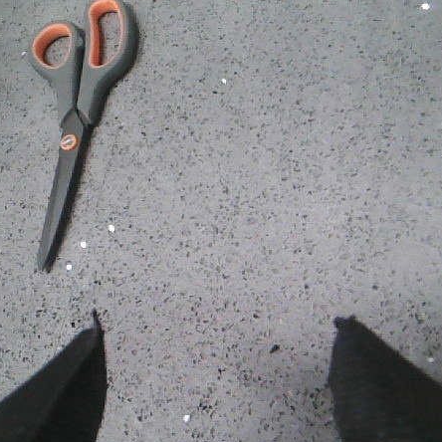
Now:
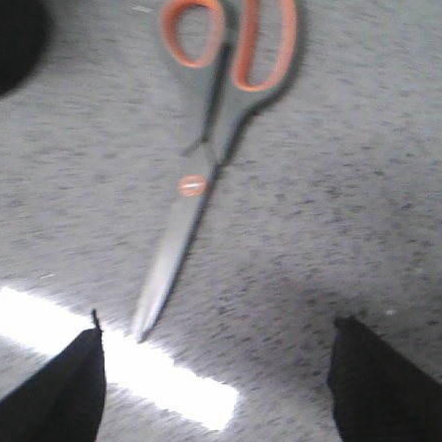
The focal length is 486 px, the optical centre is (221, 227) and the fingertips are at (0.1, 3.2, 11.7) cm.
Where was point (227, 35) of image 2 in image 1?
[80, 42]
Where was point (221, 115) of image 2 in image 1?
[84, 89]
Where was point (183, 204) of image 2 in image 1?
[65, 157]
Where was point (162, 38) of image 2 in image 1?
[35, 58]
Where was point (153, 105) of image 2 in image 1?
[39, 106]
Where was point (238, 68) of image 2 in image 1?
[90, 56]
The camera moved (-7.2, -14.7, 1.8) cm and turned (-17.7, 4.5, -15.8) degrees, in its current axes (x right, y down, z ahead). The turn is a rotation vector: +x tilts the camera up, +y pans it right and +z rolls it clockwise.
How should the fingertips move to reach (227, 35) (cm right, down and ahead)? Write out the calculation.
Match in image 1: (80, 42)
Lens distortion: small
With the camera's turn undone = (80, 42) rotated by (17.7, -4.5, 15.8) degrees = (97, -215)
Shift in y = -215 - 35 = -250 px
Pixels from centre = -215 - 227 = -442 px
Depth = (focal length * move down - pixels from centre * move ahead) / shift = (486 * (-14.7) - (-442) * 1.8) / (-250) = (-7144.2 - (-795.6)) / (-250) = -6348.6 / (-250) = 25.4 cm
Right of the camera = (x - centre x) * depth / focal length = (227 - 221) * 25.4 / 486 = 0.3 cm
Down from the camera = (y - centre y) * depth / focal length = (35 - 227) * 25.4 / 486 = -10.0 cm
From the fingertips = (right, down, depth) - fingertips = (0.3, -10.0, 25.4) - (0.1, 3.2, 11.7) = (0.2, -13.2, 13.7) cm
Between the fingers? no
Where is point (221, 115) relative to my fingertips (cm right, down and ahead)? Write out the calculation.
Match in image 1: (84, 89)
Lens distortion: small
With the camera's turn undone = (84, 89) rotated by (17.7, -4.5, 15.8) degrees = (90, -147)
Shift in y = -147 - 115 = -262 px
Pixels from centre = -147 - 227 = -374 px
Depth = (focal length * move down - pixels from centre * move ahead) / shift = (486 * (-14.7) - (-374) * 1.8) / (-262) = (-7144.2 - (-673.2)) / (-262) = -6471 / (-262) = 24.7 cm
Right of the camera = (x - centre x) * depth / focal length = (221 - 221) * 24.7 / 486 = 0.0 cm
Down from the camera = (y - centre y) * depth / focal length = (115 - 227) * 24.7 / 486 = -5.7 cm
From the fingertips = (right, down, depth) - fingertips = (0.0, -5.7, 24.7) - (0.1, 3.2, 11.7) = (-0.1, -8.9, 13.0) cm
Between the fingers? no
